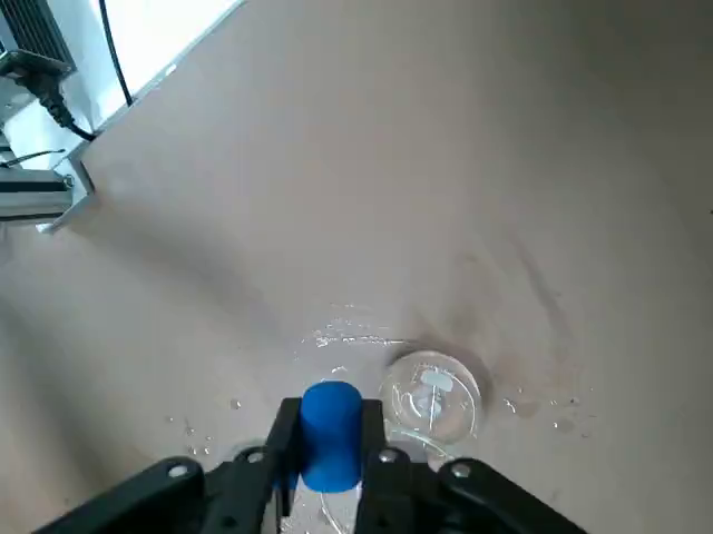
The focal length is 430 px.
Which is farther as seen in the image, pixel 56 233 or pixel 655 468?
pixel 56 233

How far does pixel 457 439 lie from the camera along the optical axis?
34.6 centimetres

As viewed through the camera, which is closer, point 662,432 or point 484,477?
point 484,477

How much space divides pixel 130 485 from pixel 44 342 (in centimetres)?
47.2

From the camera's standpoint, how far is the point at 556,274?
0.991 feet

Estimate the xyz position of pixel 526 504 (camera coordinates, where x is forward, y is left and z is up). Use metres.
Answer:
(0.089, -0.035, -0.049)

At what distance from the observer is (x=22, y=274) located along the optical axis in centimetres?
45.7

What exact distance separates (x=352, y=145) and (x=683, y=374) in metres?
0.282

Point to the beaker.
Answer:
[431,397]

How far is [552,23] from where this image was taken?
0.902 ft

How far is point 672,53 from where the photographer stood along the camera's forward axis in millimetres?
260

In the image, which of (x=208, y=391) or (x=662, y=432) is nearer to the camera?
(x=662, y=432)

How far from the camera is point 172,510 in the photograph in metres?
0.097

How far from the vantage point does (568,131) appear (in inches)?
11.16

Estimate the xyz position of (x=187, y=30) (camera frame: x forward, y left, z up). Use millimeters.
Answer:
(351, 140, 196)

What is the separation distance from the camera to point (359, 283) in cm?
34.7

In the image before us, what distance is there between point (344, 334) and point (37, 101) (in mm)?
370

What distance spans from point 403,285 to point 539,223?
108 millimetres
